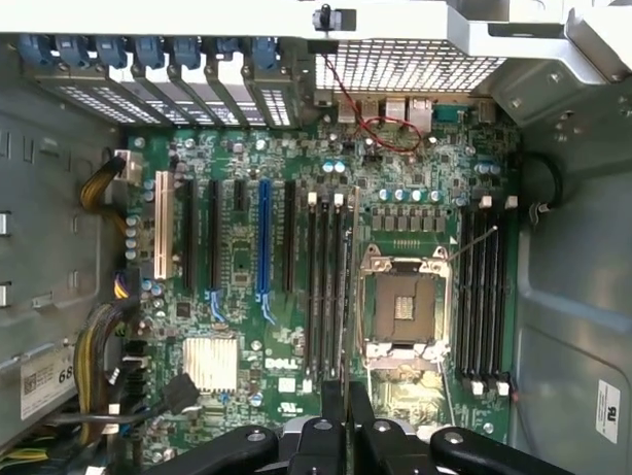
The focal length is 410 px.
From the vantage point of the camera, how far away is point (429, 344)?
33.3cm

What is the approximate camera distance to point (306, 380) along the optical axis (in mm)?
334

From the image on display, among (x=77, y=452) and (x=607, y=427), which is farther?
(x=77, y=452)

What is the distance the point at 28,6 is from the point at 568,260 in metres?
0.33

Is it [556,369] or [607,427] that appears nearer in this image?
[607,427]

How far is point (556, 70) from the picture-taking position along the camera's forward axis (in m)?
0.21

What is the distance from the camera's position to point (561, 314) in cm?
27.2

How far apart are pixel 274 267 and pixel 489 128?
8.27 inches

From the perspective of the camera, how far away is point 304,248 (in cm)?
33.5

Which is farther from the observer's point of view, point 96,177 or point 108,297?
point 108,297

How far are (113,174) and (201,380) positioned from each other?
17.4 cm

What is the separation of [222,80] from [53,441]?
10.62 inches

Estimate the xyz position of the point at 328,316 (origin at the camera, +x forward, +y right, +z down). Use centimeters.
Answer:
(33.5, 1.1, 6.5)

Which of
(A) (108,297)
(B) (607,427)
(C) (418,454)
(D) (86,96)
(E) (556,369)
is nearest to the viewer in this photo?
(C) (418,454)

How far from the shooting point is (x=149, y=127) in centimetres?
33.3

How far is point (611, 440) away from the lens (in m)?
0.22

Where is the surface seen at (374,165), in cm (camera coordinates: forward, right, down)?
(33.3, 4.8, -5.9)

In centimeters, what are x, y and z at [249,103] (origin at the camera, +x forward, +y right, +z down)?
(26.9, -4.4, -8.9)

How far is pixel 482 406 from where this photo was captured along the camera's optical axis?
0.34 meters

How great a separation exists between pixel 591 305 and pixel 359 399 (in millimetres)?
191

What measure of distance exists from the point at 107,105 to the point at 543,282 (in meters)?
0.34

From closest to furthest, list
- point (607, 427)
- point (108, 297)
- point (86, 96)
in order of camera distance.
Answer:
1. point (607, 427)
2. point (86, 96)
3. point (108, 297)

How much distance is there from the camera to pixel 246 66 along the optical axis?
221 millimetres
